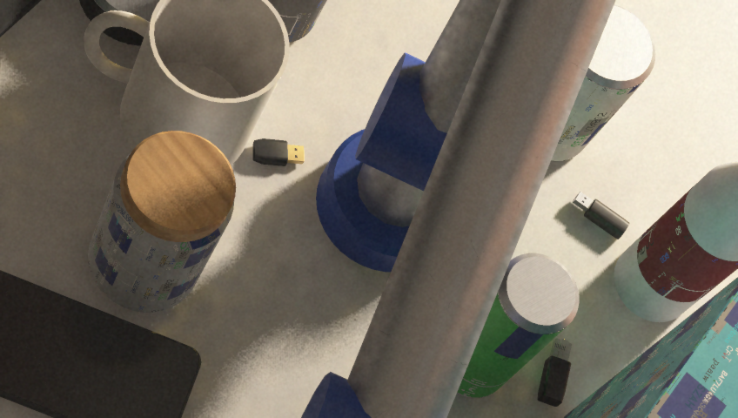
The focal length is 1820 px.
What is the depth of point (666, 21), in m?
1.39
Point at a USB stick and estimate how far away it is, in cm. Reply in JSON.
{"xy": [277, 152], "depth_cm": 124.0}
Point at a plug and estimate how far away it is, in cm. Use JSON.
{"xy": [601, 215], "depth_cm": 129.1}
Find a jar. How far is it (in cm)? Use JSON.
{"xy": [162, 221], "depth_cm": 106.2}
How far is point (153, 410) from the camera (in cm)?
114.3
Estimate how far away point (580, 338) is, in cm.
125.9
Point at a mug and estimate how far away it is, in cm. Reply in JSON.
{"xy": [203, 62], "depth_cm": 125.2}
